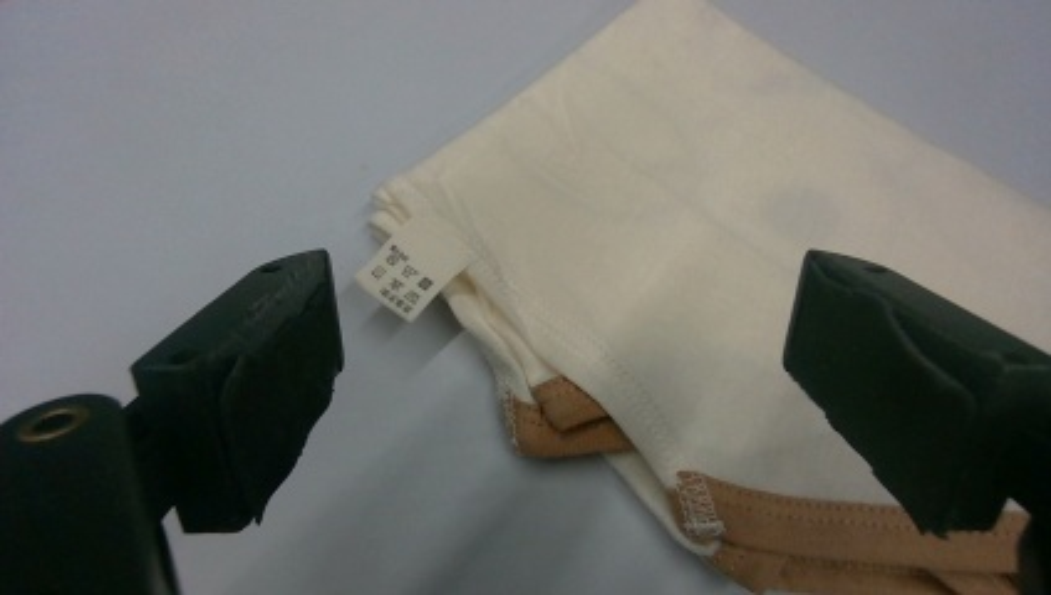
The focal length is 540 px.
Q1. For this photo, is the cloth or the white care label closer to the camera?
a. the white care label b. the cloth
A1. a

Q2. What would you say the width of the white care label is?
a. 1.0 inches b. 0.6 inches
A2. a

